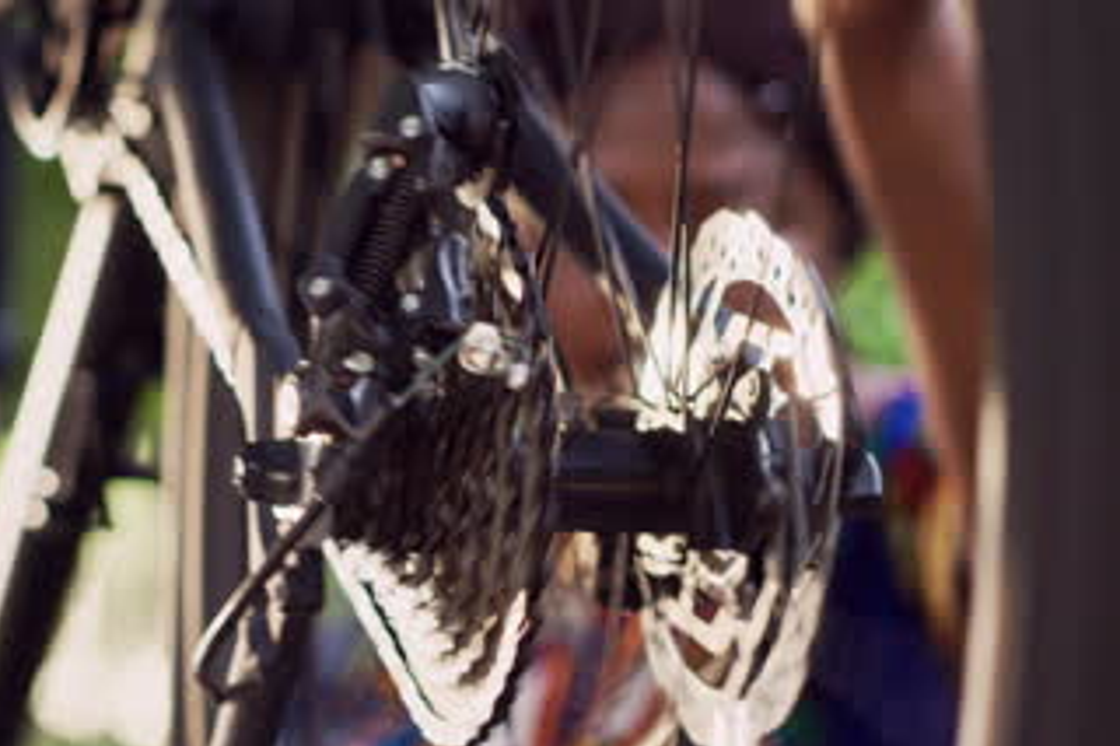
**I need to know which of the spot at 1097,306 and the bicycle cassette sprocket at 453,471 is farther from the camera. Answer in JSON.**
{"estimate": "bicycle cassette sprocket at 453,471"}

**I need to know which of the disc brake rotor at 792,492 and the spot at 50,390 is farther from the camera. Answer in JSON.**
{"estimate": "spot at 50,390"}

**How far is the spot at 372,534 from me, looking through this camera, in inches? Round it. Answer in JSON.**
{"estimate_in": 58}

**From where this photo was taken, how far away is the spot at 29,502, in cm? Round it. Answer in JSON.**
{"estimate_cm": 189}

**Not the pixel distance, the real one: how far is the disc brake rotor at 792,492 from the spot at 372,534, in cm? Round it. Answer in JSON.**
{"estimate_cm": 16}

